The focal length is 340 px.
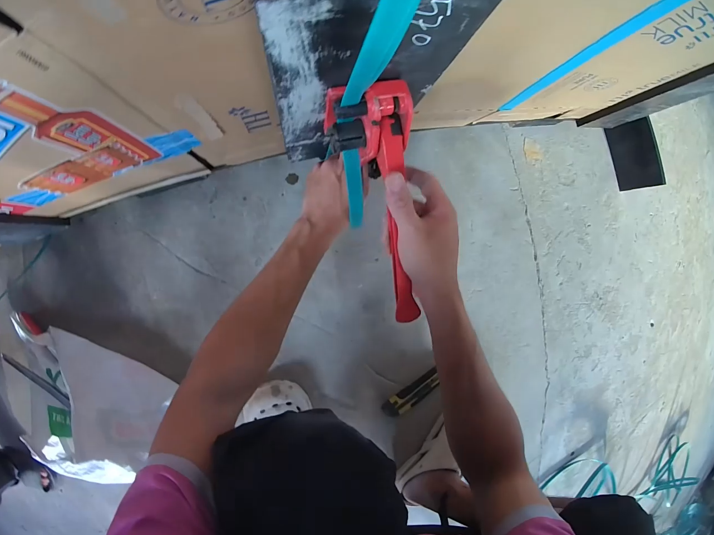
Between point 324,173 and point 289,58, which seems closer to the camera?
point 289,58

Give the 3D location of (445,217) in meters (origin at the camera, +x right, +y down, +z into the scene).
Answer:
(0.087, -0.048, 0.324)

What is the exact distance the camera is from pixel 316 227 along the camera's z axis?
410 millimetres

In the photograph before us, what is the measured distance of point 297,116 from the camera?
1.003ft

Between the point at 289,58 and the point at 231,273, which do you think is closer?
the point at 289,58

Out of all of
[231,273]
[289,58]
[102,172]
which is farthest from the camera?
[231,273]

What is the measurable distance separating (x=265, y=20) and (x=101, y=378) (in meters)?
0.573

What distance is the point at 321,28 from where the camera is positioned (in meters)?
0.168

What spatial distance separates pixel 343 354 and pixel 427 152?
1.235ft

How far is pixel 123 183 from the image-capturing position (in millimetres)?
417

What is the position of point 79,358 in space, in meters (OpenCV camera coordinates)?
(-0.461, 0.163, 0.423)

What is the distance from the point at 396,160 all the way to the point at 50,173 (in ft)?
1.224

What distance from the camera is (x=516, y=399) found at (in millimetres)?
632

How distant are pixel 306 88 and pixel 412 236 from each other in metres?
0.163

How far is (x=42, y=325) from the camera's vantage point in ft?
1.517

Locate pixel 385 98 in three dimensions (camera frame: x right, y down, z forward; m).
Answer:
(0.028, -0.140, 0.261)

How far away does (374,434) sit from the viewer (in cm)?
57.8

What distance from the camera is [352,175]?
0.342 meters

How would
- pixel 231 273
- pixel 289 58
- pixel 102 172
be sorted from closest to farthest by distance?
pixel 289 58 < pixel 102 172 < pixel 231 273

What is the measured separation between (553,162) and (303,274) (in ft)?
1.918

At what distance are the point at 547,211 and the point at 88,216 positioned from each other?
904 mm

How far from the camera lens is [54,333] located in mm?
439
